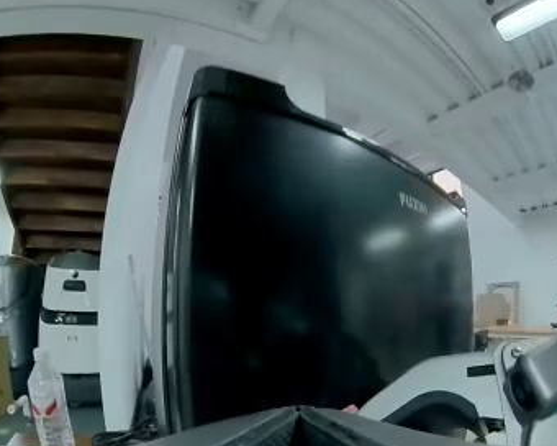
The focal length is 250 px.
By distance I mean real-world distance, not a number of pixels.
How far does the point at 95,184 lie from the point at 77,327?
1.368 m

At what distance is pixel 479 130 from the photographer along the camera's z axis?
236.0 cm

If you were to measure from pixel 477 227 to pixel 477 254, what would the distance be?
63.9cm

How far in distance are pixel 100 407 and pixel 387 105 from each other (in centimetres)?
330.2

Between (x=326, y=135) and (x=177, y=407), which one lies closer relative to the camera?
(x=177, y=407)

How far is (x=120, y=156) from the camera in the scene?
1.214m

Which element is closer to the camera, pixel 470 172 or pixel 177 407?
pixel 177 407

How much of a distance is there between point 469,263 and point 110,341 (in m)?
1.339

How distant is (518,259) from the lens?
3.830 meters

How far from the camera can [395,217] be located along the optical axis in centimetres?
23.0

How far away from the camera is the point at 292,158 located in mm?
186

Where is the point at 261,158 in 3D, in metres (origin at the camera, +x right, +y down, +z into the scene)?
(-0.012, -0.045, 0.174)

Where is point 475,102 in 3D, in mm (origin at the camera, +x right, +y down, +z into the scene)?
(1824, -1261, 1955)

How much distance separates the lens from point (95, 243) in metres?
2.548

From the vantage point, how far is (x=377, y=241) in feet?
0.688

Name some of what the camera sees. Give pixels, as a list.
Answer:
- fridge (303, 284)

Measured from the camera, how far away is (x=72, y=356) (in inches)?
50.48

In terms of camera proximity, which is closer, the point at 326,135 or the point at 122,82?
the point at 326,135
